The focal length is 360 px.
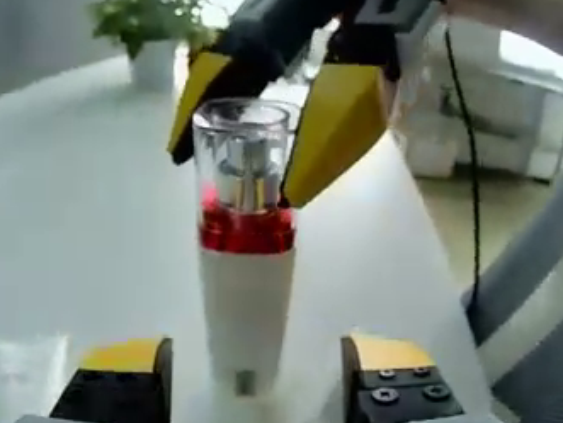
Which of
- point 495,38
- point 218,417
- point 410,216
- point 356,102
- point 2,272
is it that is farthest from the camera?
point 495,38

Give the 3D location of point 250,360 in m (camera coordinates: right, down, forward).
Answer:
(-0.013, 0.072, 0.163)

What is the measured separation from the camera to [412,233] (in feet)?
1.175

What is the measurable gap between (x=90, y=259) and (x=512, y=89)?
8.007 ft

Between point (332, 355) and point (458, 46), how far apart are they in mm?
2313

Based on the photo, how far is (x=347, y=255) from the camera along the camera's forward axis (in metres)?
0.324

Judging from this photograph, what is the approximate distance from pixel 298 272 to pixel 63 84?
1.078m

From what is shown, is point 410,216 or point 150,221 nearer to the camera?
point 150,221

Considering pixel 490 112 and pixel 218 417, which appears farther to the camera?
pixel 490 112

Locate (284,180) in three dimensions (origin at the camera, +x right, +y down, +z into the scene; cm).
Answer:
(0.1, -0.9, 10.6)

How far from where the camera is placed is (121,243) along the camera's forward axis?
312mm

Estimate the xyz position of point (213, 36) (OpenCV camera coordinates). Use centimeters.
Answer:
(-19.0, -50.9, 94.8)

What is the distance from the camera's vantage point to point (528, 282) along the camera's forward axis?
0.233 meters

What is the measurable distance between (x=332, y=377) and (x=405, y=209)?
240mm

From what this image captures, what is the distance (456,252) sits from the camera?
158.3cm

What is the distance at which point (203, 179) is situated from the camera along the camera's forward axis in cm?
12.8

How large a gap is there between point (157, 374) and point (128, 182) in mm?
372

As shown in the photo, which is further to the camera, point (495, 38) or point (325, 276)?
point (495, 38)

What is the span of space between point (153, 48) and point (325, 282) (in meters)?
0.802

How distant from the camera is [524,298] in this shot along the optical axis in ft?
0.771

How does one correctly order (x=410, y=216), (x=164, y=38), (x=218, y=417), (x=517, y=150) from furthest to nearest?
(x=517, y=150)
(x=164, y=38)
(x=410, y=216)
(x=218, y=417)

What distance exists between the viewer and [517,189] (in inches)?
85.89

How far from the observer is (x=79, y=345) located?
0.683 feet
